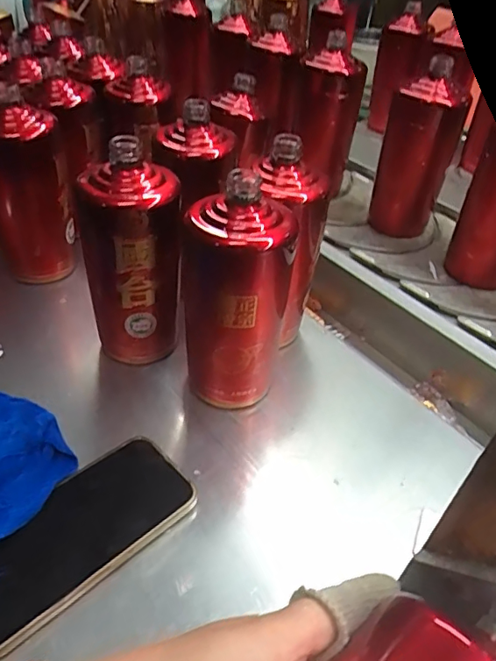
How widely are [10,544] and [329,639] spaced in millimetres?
224

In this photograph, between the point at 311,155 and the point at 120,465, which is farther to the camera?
the point at 311,155

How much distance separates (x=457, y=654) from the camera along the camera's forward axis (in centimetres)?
19.1

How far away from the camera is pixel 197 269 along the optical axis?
39.0 cm

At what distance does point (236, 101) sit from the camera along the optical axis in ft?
1.757

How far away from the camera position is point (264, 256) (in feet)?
1.158

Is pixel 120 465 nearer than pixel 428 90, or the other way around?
pixel 120 465

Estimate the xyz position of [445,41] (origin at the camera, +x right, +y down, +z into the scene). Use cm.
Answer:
(27.0, -39.4, 69.1)

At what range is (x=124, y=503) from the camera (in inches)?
14.02

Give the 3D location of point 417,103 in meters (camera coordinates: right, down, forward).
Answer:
(0.175, -0.234, 0.522)

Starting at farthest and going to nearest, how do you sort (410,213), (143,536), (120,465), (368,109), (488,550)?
(368,109) > (410,213) > (120,465) > (143,536) > (488,550)

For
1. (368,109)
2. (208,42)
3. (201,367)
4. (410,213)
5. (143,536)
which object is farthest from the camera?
(368,109)

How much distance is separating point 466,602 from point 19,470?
1.000 ft

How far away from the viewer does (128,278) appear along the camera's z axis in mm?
411

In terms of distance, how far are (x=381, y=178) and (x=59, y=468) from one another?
1.538 feet

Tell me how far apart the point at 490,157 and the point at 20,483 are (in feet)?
1.622

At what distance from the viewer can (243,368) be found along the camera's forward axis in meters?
0.411

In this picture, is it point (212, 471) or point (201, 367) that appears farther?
point (201, 367)

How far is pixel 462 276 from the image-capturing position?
55.9 cm

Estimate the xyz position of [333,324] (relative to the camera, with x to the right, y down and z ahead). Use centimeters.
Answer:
(9.7, -0.6, 57.6)

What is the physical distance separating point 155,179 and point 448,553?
1.039 ft

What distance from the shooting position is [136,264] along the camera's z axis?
400mm

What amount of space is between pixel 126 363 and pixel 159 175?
18.1cm
